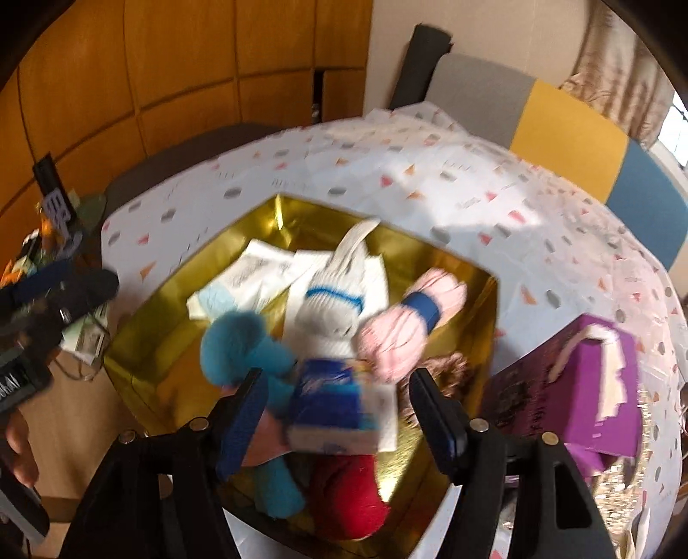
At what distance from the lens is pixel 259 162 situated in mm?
471

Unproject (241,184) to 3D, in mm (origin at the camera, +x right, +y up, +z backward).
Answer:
(-171, 206, -414)

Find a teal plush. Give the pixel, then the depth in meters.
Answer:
(244,348), 0.163 meters

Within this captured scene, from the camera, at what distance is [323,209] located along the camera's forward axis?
0.30 metres

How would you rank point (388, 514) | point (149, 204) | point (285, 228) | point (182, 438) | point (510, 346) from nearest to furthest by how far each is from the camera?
point (182, 438) < point (388, 514) < point (510, 346) < point (285, 228) < point (149, 204)

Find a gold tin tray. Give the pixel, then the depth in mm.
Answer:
[145,357], 206 mm

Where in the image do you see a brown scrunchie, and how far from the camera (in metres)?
[447,374], 0.204 metres

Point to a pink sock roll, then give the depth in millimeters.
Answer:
(404,326), 195 millimeters

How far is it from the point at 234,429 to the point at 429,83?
119.1 cm

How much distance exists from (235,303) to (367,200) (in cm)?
25.7

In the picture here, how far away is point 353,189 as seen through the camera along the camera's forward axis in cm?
39.7

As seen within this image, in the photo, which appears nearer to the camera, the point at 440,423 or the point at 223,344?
the point at 440,423

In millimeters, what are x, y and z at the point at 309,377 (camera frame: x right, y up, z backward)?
(-19, -51, -168)

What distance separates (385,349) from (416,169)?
15.56 inches

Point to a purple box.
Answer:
[593, 387]

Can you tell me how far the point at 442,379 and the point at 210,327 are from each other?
0.19m

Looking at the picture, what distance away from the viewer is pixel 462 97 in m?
0.65

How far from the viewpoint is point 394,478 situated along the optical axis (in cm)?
16.5

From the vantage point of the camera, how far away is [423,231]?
332 mm

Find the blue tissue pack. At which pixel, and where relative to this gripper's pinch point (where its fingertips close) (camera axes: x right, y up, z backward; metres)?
[339, 408], offset (0.000, -0.026, -0.015)

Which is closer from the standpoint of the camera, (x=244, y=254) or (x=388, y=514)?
(x=388, y=514)

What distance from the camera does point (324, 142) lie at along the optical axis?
0.54m

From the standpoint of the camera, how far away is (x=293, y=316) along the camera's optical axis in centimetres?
24.3
